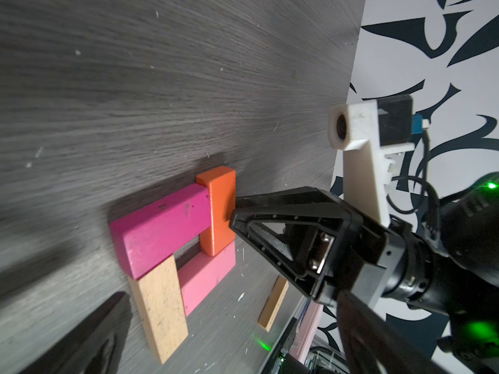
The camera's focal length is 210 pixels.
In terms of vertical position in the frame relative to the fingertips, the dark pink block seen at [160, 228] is further up.
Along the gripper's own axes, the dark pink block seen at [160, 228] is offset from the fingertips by 38 mm left, 13 mm up and 34 mm forward.
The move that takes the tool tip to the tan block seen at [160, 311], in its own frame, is 43 mm left, 41 mm down and 25 mm forward.
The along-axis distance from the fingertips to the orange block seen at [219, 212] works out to 72 mm.
